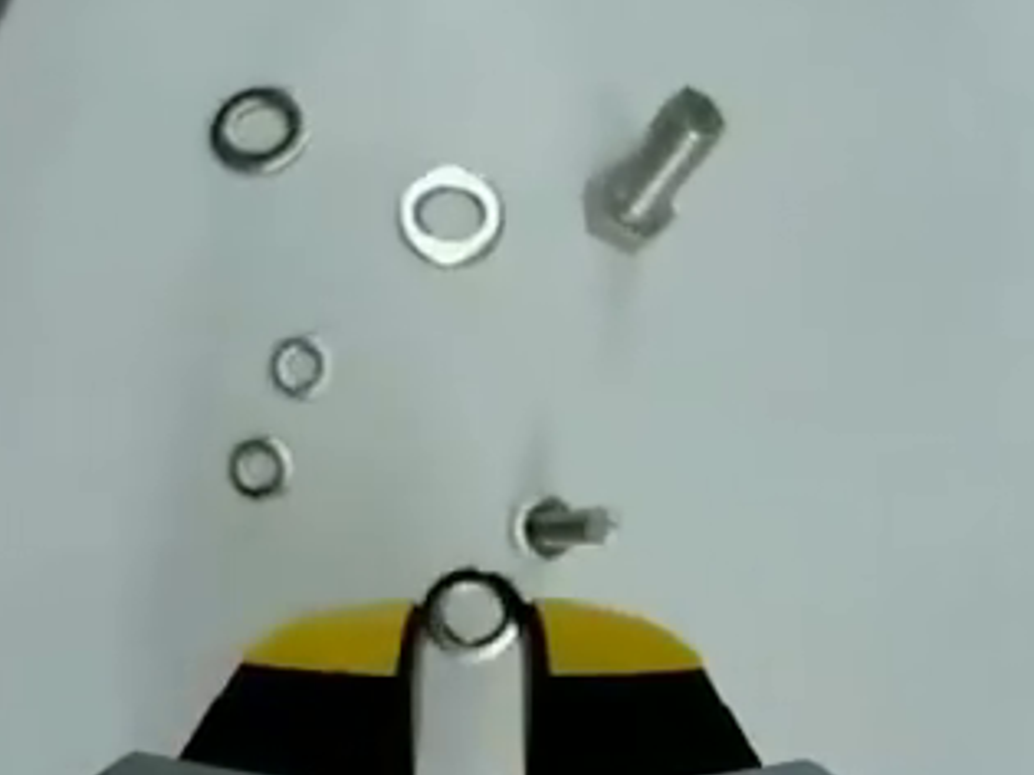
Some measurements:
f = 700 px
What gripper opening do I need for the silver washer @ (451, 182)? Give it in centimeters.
3.4 cm
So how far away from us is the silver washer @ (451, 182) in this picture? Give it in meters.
0.237 m
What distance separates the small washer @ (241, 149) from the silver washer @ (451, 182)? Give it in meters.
0.075 m
